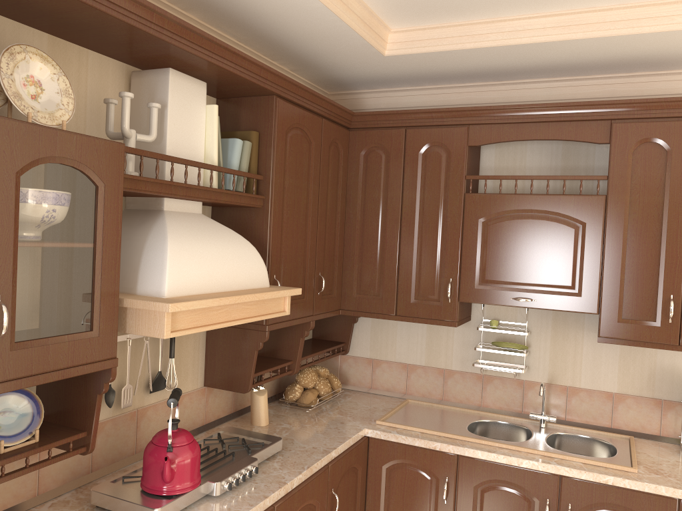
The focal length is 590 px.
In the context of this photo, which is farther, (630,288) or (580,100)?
(580,100)

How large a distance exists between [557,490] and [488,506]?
29cm

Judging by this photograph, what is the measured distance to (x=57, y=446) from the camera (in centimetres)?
159

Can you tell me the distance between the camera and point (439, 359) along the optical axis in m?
3.12

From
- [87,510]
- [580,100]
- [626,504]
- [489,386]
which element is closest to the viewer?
[87,510]

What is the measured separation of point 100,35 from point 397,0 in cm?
111

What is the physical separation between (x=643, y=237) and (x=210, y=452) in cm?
192

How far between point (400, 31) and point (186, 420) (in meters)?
1.87

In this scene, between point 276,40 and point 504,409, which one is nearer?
point 276,40

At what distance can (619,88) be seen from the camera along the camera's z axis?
8.98 ft

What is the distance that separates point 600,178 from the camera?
2.52 m

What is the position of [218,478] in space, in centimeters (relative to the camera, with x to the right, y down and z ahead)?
(-39, 72, 190)

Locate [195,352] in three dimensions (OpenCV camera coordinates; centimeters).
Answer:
(-60, 40, 245)

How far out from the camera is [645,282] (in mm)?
2451

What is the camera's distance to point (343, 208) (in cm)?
298

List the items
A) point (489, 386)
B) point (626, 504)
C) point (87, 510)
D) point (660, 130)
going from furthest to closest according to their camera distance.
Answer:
point (489, 386), point (660, 130), point (626, 504), point (87, 510)

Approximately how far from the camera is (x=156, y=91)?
1.98 meters

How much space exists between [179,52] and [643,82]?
2070mm

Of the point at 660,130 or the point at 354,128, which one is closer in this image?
the point at 660,130

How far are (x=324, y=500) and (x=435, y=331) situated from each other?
1167 millimetres

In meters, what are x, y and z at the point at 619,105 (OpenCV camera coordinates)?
(1.16, -0.62, 2.46)

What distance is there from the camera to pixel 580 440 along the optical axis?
270 centimetres

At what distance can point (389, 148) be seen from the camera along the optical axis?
2.90 meters
